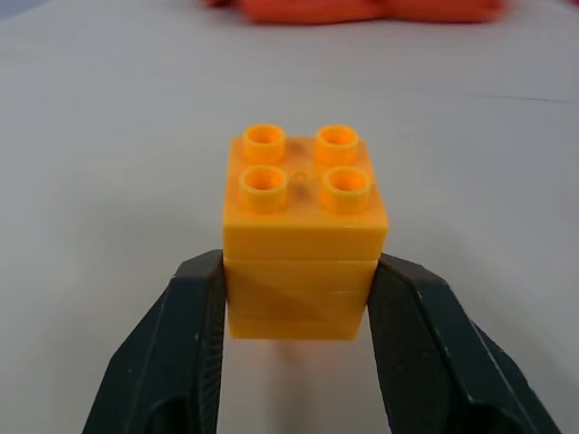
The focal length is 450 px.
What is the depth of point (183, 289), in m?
0.077
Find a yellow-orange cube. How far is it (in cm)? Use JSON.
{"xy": [304, 231], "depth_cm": 8.4}
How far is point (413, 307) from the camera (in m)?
0.074
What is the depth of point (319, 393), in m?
0.096
